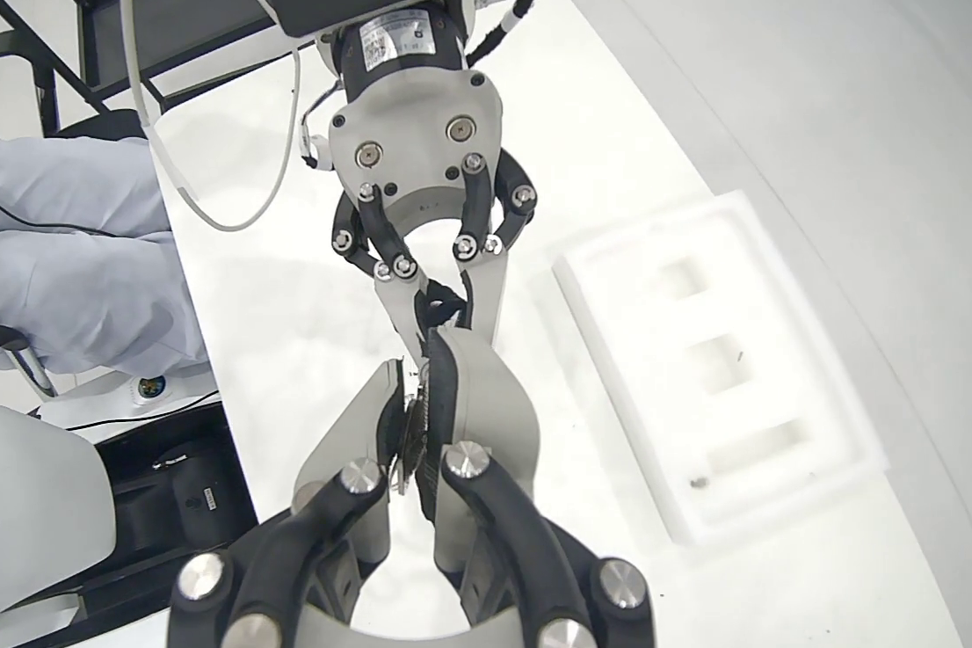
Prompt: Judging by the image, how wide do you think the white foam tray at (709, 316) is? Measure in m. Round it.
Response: about 0.22 meters

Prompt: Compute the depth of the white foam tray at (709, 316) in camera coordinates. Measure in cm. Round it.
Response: about 40 centimeters

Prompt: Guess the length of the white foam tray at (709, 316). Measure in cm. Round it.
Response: about 31 centimeters

